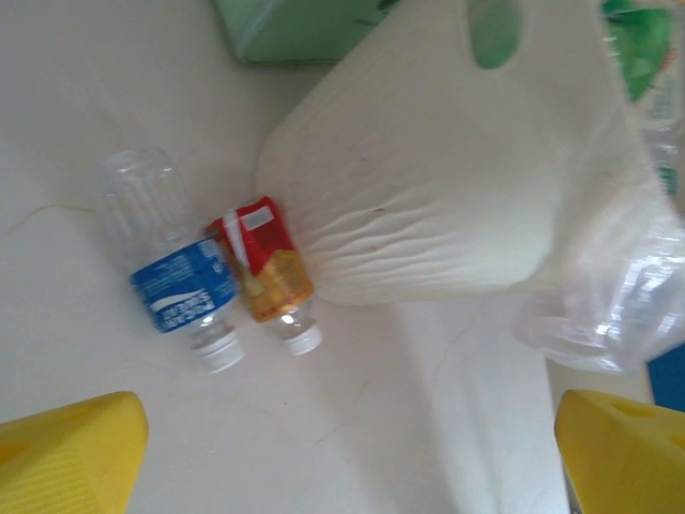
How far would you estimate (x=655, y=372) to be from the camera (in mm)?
635

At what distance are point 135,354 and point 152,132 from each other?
0.582ft

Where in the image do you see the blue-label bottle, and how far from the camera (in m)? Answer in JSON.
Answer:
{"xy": [171, 273], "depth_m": 0.273}

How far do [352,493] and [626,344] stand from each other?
11.16 inches

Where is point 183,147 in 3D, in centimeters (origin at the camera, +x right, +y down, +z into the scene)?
(-13.6, -9.3, 35.7)

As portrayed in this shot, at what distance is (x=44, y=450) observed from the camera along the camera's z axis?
6.7 cm

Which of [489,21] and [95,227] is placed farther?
[95,227]

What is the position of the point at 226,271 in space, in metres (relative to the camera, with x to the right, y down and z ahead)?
(-0.083, 0.011, 0.299)

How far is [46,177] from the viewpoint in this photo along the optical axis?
287 mm

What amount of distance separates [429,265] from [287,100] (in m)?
0.261

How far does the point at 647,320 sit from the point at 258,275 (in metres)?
0.248

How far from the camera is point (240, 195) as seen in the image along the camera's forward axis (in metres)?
0.384

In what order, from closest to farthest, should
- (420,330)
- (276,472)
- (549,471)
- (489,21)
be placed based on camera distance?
(489,21) → (276,472) → (420,330) → (549,471)

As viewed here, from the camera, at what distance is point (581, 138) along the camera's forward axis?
0.580 feet

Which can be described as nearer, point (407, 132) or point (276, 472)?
point (407, 132)

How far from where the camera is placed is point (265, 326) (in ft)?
1.226

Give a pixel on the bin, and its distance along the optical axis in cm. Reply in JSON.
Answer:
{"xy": [428, 214], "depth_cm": 25.2}

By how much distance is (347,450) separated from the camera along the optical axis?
1.324 ft

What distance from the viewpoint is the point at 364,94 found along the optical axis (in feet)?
0.877
